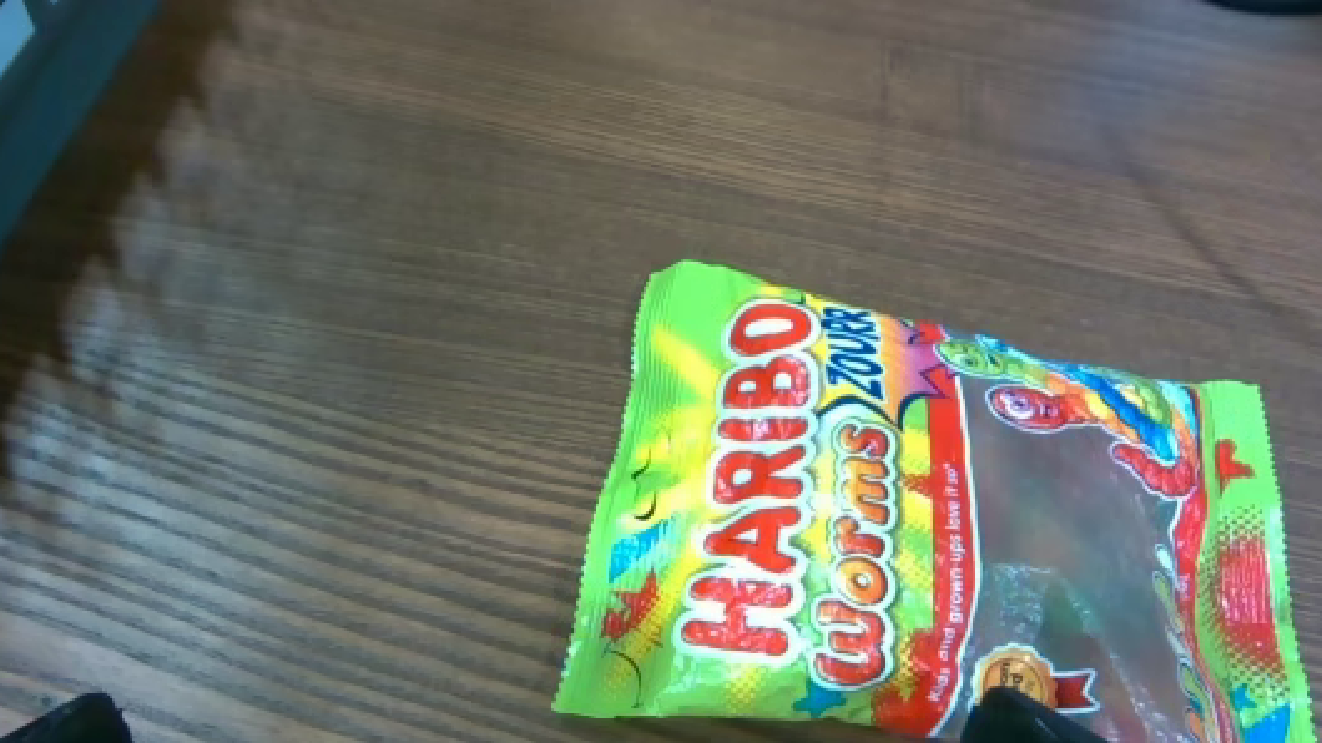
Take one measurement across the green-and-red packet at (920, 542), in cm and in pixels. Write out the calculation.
Actual size ≈ 17.7 cm
Edge pixels: (608, 483), (1289, 612)
Apparent size = √((1289 − 608)² + (612 − 483)²) = 693 px
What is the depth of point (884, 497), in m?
0.187
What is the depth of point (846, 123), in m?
0.304
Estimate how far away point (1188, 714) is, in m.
0.175
